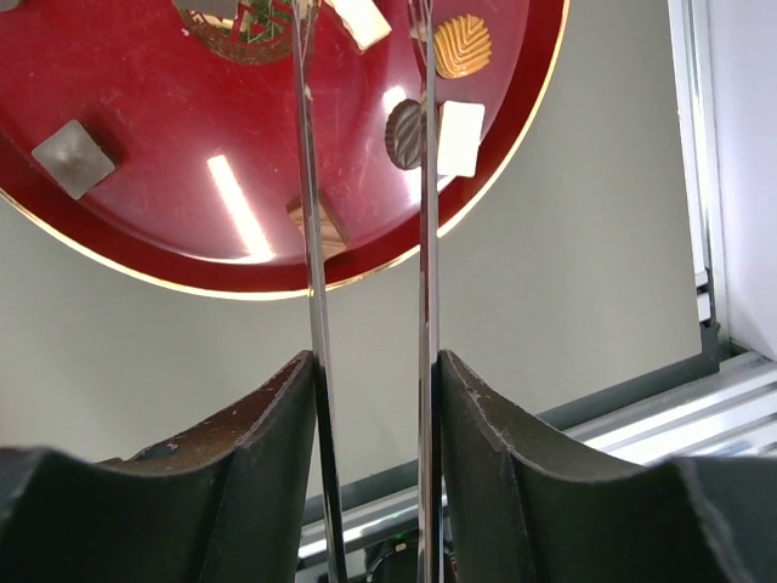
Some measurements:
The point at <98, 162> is 2 centimetres above the table.
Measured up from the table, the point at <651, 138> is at 0 centimetres.
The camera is 27 centimetres above the table.
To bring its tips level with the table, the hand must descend 14 centimetres.
